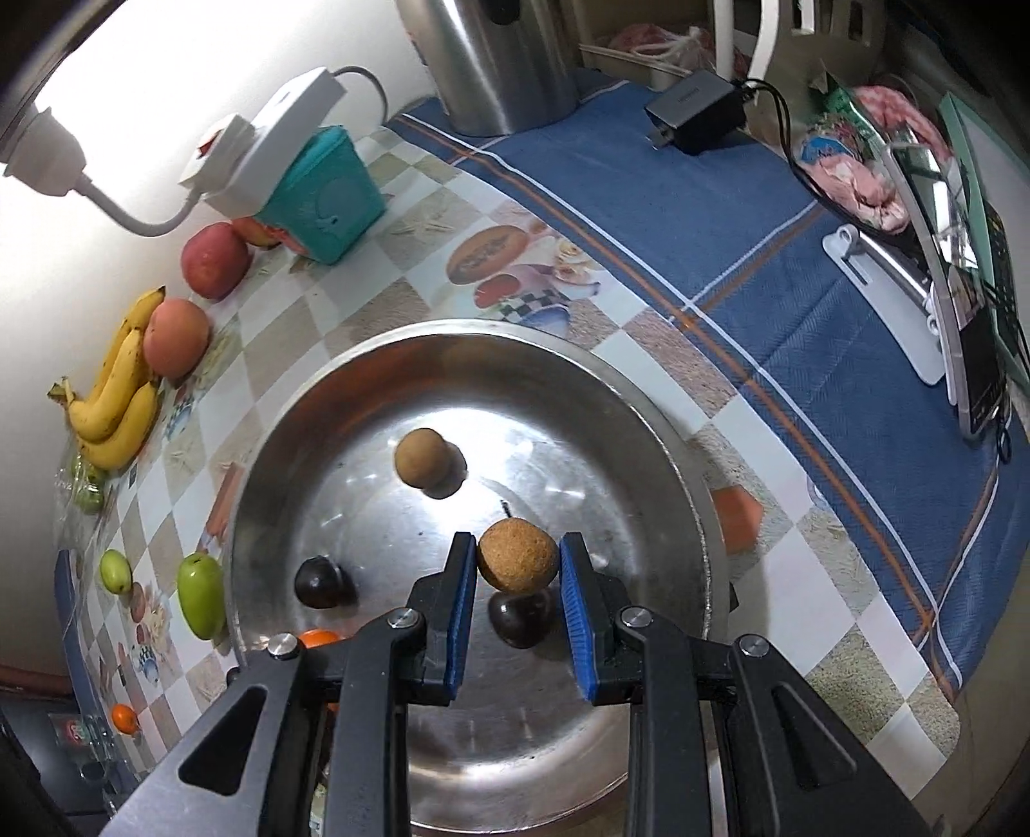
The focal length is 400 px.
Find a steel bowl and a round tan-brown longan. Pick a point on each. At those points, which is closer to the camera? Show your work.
Steel bowl: pixel (563, 445), depth ≈ 17.2 cm
Round tan-brown longan: pixel (516, 553), depth ≈ 11.0 cm
Compare the depths: 11.0 < 17.2
Answer: round tan-brown longan
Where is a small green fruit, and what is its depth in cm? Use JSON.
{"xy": [198, 579], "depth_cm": 17.5}
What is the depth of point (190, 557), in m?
0.184
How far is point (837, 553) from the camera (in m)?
0.128
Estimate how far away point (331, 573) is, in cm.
16.7
